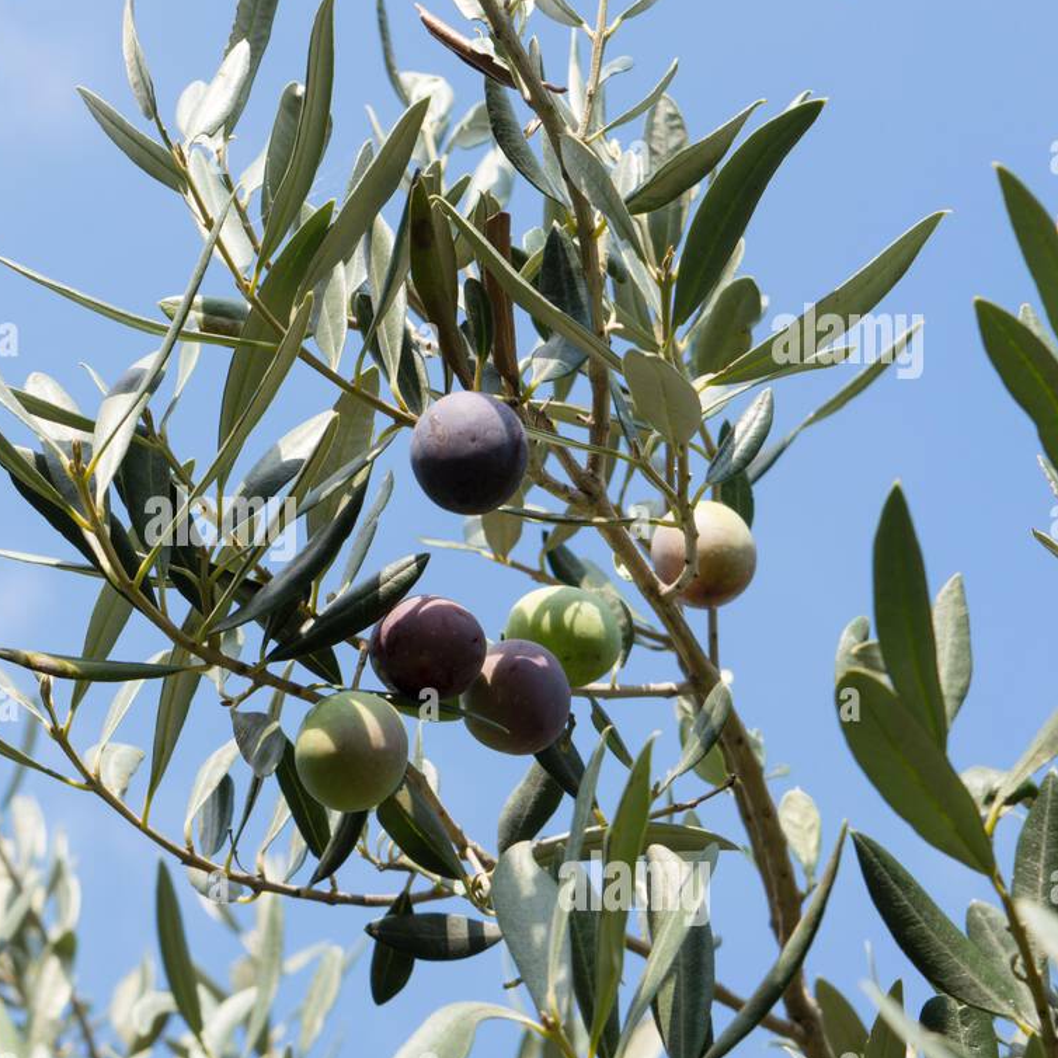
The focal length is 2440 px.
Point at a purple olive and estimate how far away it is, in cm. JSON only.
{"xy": [428, 648], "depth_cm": 44.8}
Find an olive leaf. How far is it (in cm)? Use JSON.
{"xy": [775, 973], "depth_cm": 38.8}
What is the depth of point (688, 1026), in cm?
41.3
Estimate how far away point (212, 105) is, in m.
0.467
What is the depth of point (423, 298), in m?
0.461
